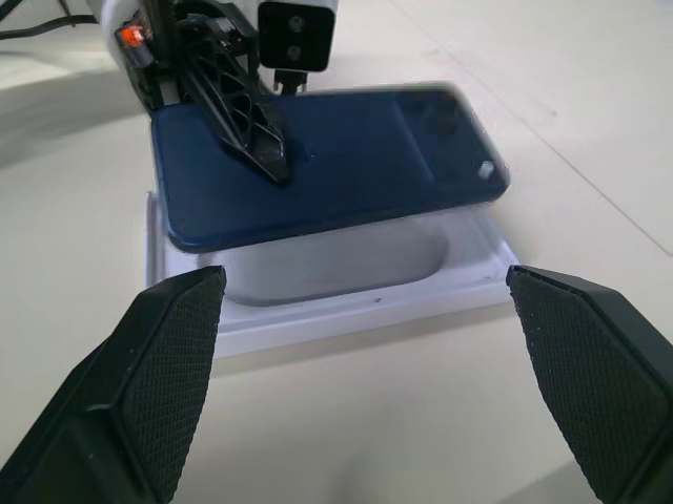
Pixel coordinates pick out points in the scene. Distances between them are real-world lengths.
Estimate the distance that separates pixel [123, 32] and pixel [441, 168]. Reply in plain English.
Answer:
Around 14.0 centimeters, point to point.
Estimate the distance between the camera and pixel [123, 32]. Reply in plain English.
Answer:
About 16.4 centimeters from the camera.
Camera-to-pixel [617, 369] range? Reply in plain English.
Answer:
About 6.4 centimeters from the camera.
Which would the camera see as farther away: pixel [441, 168] or pixel [533, 334]? Reply in plain English.
Answer:
The farther one is pixel [441, 168].
Looking at this photo, what's the depth of pixel [515, 278]? Reply in plain English.
Answer:
9.9 centimeters, roughly.
Based on this photo, what's the distance between pixel [617, 369] and pixel [178, 247]? Reply in plain English.
Answer:
12.7 centimeters or so.
